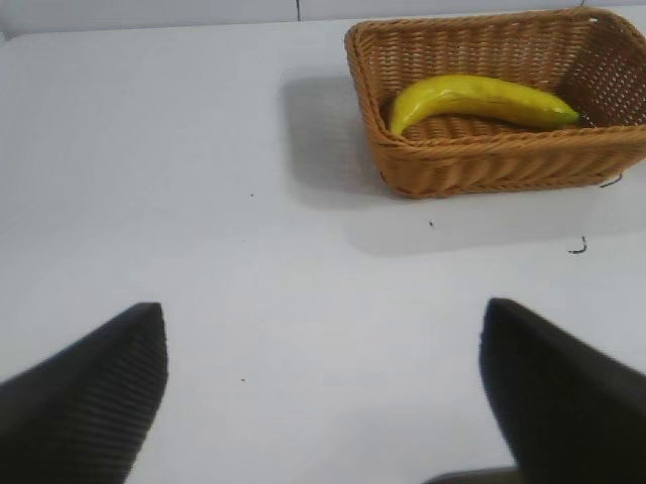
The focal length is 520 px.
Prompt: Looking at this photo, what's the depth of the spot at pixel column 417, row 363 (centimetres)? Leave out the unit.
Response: 36.5

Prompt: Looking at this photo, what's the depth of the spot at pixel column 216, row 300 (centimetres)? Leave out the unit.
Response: 39.0

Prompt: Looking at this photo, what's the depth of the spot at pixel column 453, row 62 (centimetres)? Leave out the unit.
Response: 51.9

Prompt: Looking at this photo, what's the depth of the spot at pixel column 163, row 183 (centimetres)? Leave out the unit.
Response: 46.3

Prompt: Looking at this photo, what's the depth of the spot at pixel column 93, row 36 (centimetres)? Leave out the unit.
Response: 61.5

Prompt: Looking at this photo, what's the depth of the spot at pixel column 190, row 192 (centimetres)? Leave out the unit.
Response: 45.7

